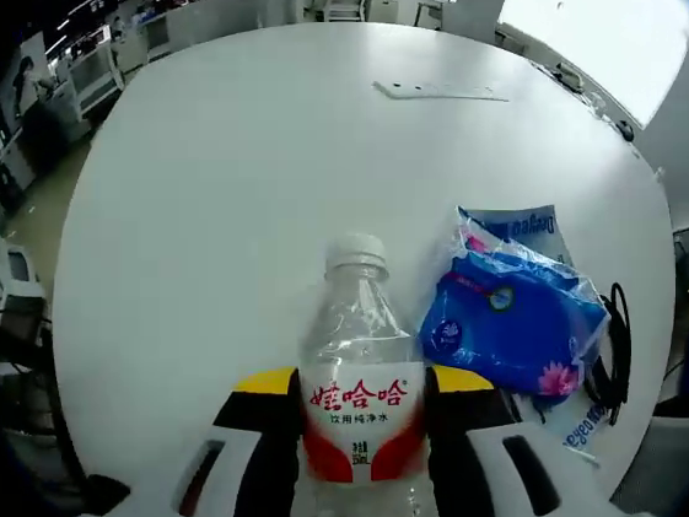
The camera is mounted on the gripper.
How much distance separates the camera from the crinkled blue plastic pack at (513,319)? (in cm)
12.6

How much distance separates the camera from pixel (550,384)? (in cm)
10.8

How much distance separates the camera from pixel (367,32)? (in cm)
49.3

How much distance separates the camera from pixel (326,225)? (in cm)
17.9

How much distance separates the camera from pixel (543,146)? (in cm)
28.8

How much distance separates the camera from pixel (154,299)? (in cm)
14.2

